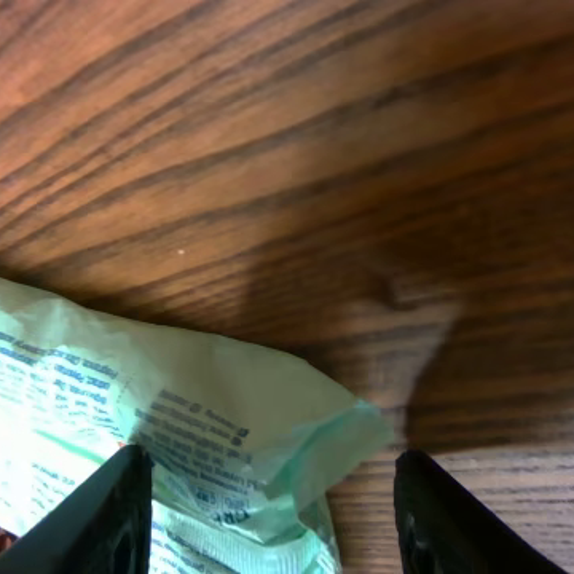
The gap from the gripper tips to the green packet at (48, 381) is around 5.2 centimetres.
